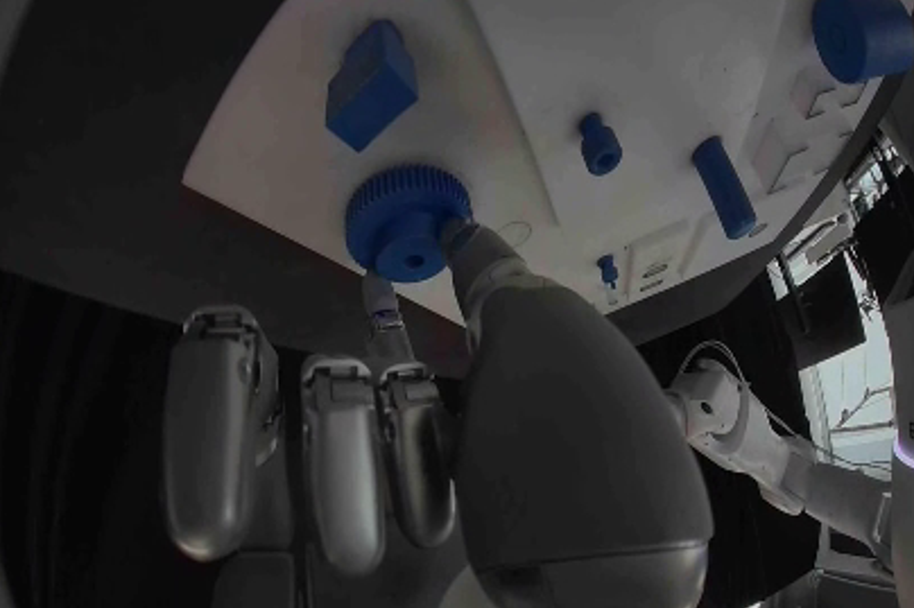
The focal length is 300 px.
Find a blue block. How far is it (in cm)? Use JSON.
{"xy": [367, 82], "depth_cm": 5.7}
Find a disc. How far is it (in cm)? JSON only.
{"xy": [403, 222], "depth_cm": 11.9}
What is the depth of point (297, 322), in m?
0.214
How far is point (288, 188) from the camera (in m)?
0.106
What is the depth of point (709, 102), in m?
0.084
